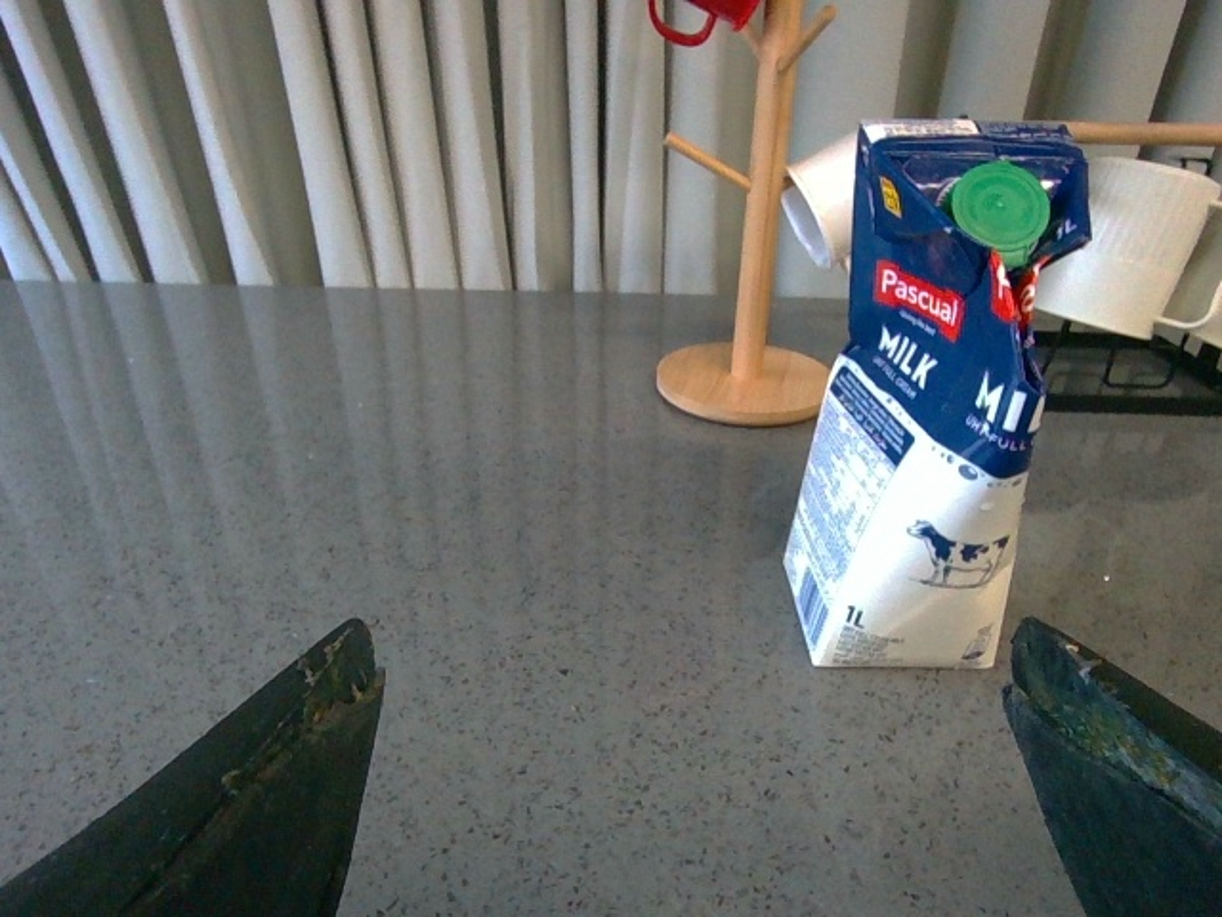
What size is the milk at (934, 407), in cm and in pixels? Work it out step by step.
Physical size ≈ 19.8 cm
Edges: (889, 664), (984, 124)
Size in pixels = √((984 - 889)² + (664 - 124)²) = 548 px
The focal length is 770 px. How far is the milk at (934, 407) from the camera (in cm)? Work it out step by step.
Distance = focal length × physical size / size in pixels = 770 × 19.8 / 548 = 27.8 cm
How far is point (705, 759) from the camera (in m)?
0.266
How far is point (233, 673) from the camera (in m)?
0.298
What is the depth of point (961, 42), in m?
0.643
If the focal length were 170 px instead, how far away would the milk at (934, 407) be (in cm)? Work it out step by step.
Distance = focal length × physical size / size in pixels = 170 × 19.8 / 548 = 6.1 cm
